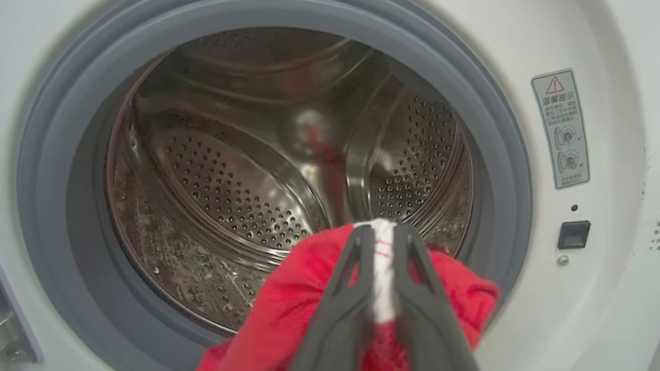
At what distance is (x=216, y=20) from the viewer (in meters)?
0.19

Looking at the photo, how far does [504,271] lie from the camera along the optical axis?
26.3 centimetres

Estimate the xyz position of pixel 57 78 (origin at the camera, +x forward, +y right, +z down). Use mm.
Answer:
(208, -137, -54)

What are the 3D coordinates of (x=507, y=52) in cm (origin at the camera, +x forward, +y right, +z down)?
(20.3, 10.0, -7.5)

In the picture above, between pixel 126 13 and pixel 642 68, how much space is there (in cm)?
27.4

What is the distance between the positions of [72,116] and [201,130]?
1.099 ft

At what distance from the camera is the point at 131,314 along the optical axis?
30.6 centimetres

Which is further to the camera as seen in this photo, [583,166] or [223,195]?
[223,195]

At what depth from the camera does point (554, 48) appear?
200mm

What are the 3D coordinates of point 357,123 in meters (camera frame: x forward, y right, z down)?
(0.525, 0.039, -0.085)

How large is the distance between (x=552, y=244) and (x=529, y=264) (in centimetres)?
2.2

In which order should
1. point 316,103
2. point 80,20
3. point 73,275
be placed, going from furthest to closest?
point 316,103
point 73,275
point 80,20

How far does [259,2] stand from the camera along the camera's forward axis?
0.19 m

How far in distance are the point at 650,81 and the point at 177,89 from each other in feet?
1.63

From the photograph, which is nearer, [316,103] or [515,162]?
[515,162]

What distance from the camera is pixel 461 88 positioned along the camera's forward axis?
0.675 feet

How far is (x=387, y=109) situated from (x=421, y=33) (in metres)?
0.31

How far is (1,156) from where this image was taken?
22.8 centimetres

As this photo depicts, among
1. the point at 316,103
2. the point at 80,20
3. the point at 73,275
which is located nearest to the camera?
the point at 80,20

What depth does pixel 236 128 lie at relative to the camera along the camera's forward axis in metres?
0.55

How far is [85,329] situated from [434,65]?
0.28 meters

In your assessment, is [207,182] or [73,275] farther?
[207,182]

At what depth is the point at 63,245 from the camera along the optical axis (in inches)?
9.90
